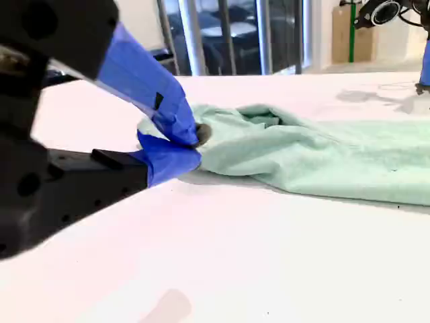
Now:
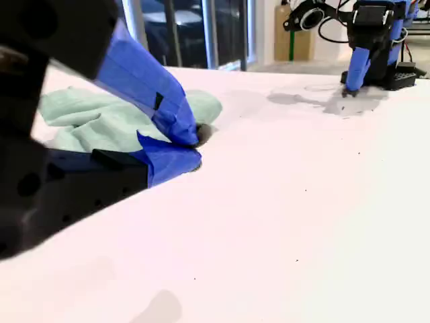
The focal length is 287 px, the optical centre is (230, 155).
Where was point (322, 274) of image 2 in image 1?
out of view
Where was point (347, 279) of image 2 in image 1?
out of view
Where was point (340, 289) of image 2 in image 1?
out of view
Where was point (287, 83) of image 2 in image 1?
[352, 83]
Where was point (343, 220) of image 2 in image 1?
out of view
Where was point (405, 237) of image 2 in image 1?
out of view
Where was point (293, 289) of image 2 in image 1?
out of view
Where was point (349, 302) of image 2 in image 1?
out of view
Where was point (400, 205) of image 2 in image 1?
out of view
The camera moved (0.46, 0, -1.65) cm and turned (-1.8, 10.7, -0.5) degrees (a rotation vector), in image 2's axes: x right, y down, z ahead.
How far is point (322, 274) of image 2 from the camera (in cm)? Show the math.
Same point in image 1: out of view, so can't triangulate
Depth ≈ 14.5 cm
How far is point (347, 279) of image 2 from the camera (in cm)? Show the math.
Same point in image 1: out of view, so can't triangulate
Depth ≈ 14.2 cm
